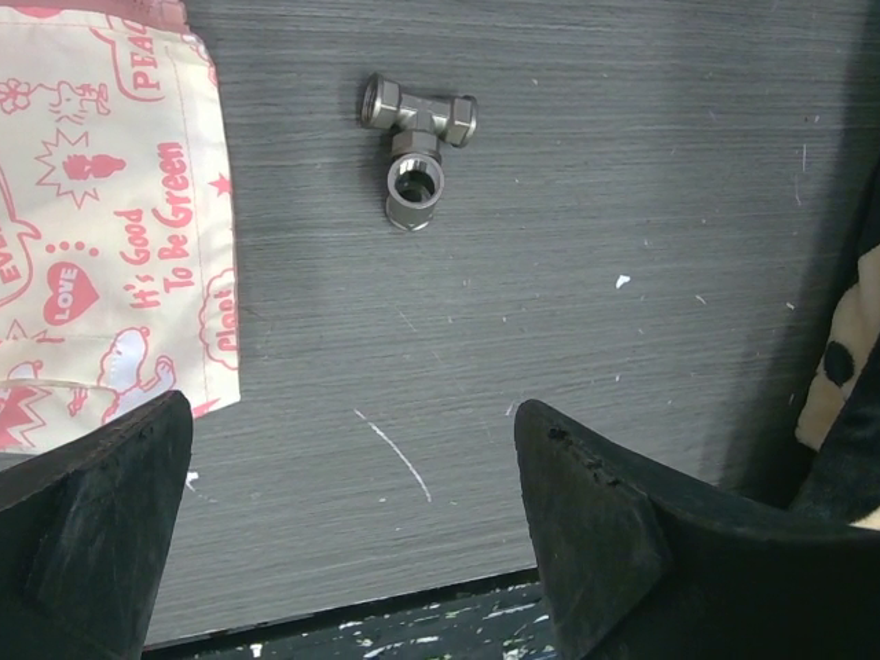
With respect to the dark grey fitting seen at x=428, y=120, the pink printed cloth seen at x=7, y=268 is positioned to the left in the frame.
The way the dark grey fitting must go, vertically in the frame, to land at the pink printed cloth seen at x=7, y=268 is down.
